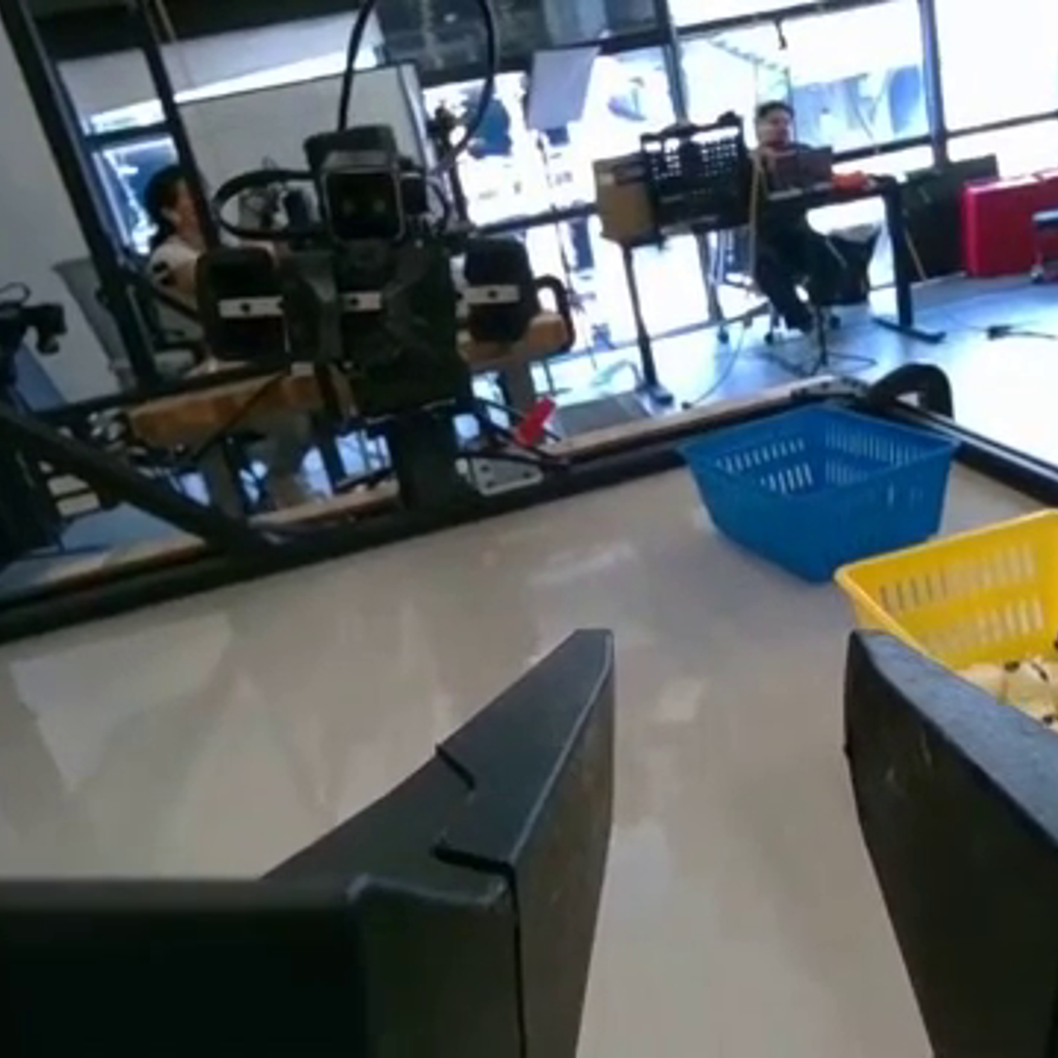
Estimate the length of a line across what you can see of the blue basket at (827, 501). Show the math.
Physical size ≈ 15.2 cm
Opposite edges: (715, 523), (949, 456)
Apparent size = sqrt((949 - 715)^2 + (523 - 456)^2) = 243 px
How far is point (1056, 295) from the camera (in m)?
3.808
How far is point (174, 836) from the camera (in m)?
0.408
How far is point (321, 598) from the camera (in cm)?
64.7
